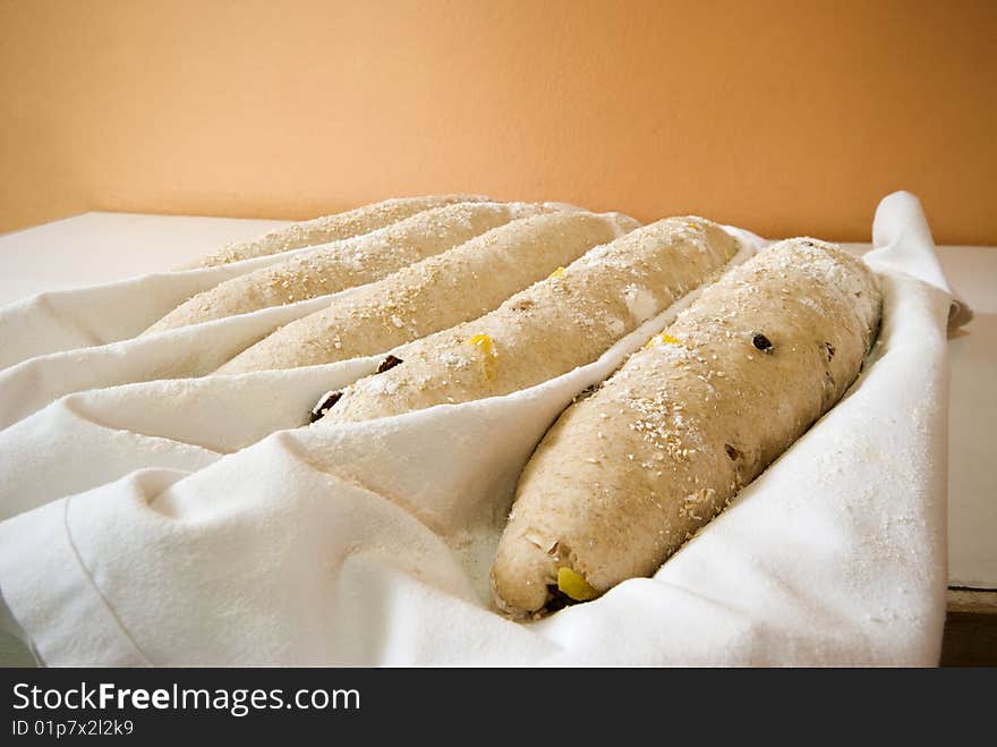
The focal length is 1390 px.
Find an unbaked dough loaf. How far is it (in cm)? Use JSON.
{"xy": [435, 293], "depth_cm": 74.6}
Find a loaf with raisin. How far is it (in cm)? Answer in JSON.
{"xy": [547, 322], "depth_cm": 69.1}
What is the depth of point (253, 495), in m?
0.527
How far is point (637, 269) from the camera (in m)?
0.764
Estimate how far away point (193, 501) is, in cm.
53.5
